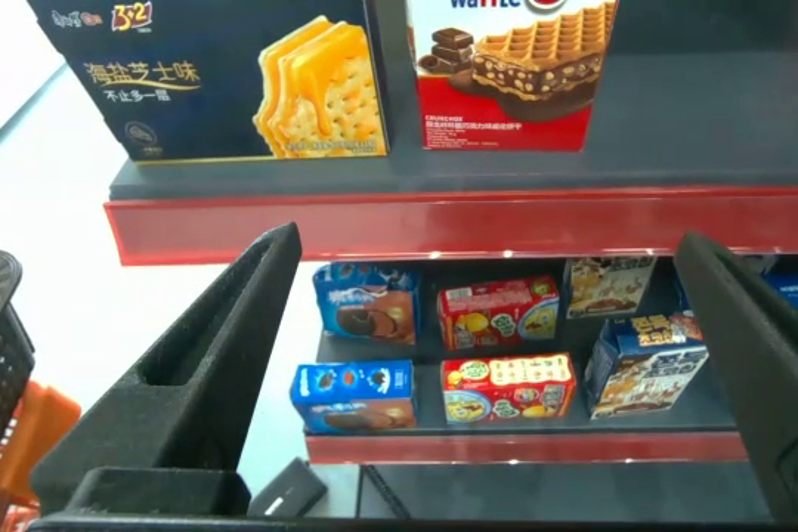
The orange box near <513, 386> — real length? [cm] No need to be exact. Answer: 14 cm.
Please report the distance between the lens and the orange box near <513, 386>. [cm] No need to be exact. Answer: 52 cm.
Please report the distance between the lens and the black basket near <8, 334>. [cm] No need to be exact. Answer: 31 cm.
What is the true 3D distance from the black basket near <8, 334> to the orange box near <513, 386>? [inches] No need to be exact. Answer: 17 in.
